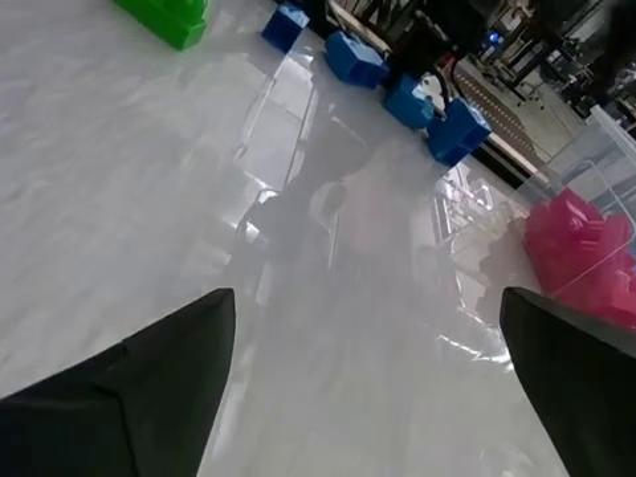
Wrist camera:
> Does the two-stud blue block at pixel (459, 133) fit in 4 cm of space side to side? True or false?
false
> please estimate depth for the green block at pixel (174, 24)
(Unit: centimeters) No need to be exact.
about 33 cm
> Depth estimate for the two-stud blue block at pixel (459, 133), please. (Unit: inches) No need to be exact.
about 19 in
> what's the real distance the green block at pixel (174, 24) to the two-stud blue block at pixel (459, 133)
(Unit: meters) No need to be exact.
about 0.32 m
